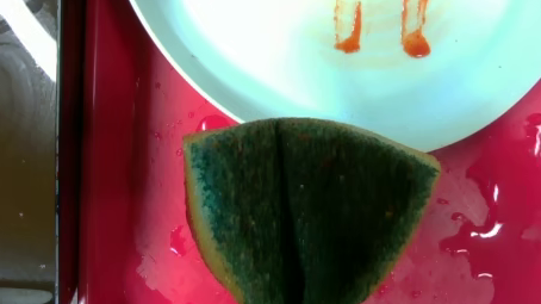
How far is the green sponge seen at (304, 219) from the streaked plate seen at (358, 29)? 112mm.
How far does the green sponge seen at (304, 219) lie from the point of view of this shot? 69mm.
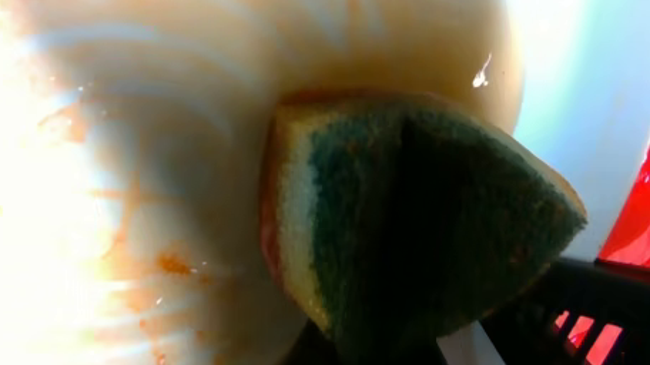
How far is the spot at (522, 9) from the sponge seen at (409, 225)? 44mm.
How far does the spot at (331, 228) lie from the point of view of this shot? 62mm.
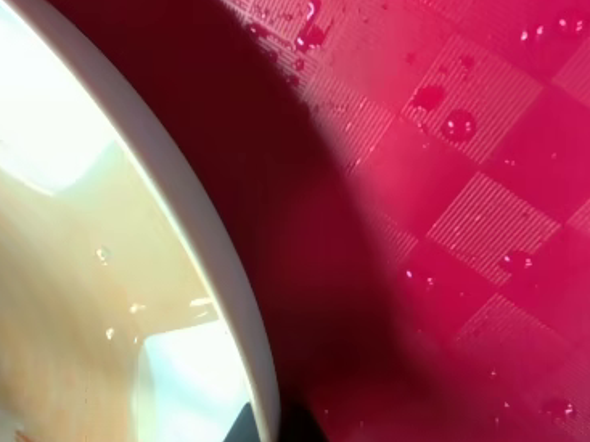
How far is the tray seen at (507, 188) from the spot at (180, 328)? 62mm.
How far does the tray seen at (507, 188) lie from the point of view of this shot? 71mm.
